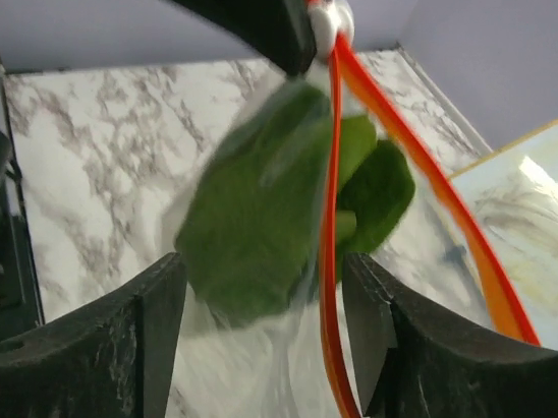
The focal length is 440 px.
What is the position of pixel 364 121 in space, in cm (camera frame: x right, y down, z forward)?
(2.7, -2.8, 14.1)

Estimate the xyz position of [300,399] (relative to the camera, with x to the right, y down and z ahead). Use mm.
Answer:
(22, 197, 456)

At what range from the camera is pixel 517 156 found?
1.959 ft

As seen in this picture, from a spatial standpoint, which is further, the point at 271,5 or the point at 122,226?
the point at 122,226

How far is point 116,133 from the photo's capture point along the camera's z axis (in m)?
0.59

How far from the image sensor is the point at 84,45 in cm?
65.6

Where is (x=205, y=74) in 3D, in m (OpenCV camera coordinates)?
(-0.118, -0.215, 0.703)

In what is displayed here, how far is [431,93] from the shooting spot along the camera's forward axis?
837 mm

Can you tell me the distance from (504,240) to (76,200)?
0.54 meters

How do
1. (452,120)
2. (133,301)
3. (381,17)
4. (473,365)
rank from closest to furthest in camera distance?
(473,365) < (133,301) < (452,120) < (381,17)

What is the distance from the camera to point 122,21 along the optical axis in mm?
650

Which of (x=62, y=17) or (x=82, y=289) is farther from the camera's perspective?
(x=62, y=17)

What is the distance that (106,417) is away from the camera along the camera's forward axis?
0.264ft

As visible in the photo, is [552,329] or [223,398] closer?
[223,398]

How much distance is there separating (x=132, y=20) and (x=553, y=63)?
0.64 meters

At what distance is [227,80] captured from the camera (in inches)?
27.91

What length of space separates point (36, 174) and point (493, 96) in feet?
2.37

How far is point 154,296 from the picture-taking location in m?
0.11

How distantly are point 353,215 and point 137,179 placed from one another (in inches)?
17.82

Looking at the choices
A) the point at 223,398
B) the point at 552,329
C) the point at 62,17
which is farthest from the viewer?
the point at 62,17

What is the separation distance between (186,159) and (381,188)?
1.556ft

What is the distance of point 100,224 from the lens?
0.51 m

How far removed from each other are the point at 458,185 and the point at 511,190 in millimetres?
69
